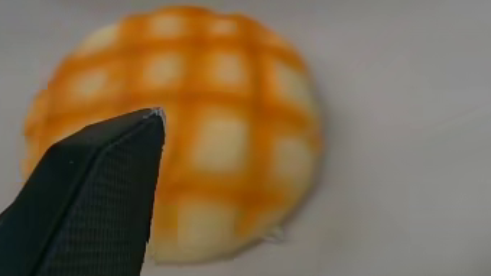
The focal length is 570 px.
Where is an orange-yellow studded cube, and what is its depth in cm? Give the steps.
Location: (231, 84)
Edge pixels: (71, 53), (300, 202)
Size in the image = √((300 - 71)² + (202 - 53)²) = 273 px
Real size ≈ 8.9 cm
Depth = focal length · real size / size in the image = 570 · 8.9 / 273 = 18.6 cm
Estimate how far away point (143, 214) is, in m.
0.090
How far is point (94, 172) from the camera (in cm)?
7.0
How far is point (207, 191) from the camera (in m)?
0.159
